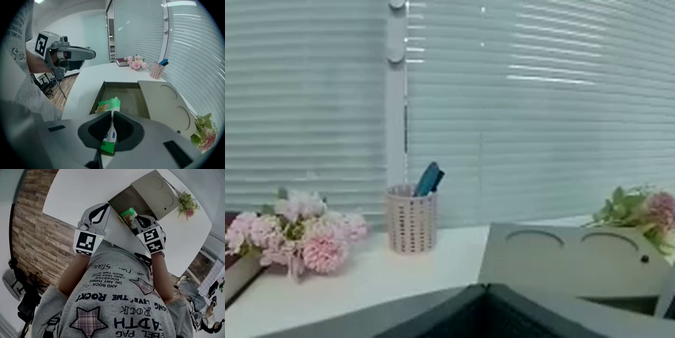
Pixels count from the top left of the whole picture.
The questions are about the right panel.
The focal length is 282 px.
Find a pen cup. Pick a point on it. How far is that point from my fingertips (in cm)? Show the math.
Where the fingertips would meet: at (510, 278), depth ≈ 11.0 cm
Pen cup: at (413, 220), depth ≈ 41.9 cm
Forward = object depth − fingertip depth = 41.9 − 11.0 = 30.9 cm
Right of the fingertips ≈ -12.8 cm
Down from the fingertips ≈ 5.7 cm
Distance = √(forward² + right² + down²) = √(30.9² + (-12.8)² + 5.7²) = 33.9 cm
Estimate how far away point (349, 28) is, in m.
0.446
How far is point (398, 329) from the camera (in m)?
0.067
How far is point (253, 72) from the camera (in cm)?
40.6
